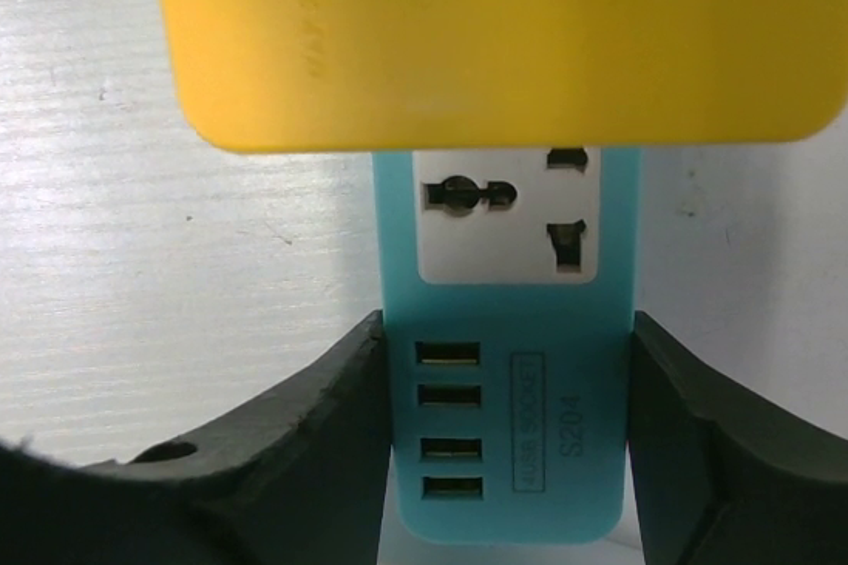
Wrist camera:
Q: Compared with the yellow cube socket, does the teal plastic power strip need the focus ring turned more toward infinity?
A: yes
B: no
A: A
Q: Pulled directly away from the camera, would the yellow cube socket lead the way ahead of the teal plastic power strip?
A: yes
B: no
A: B
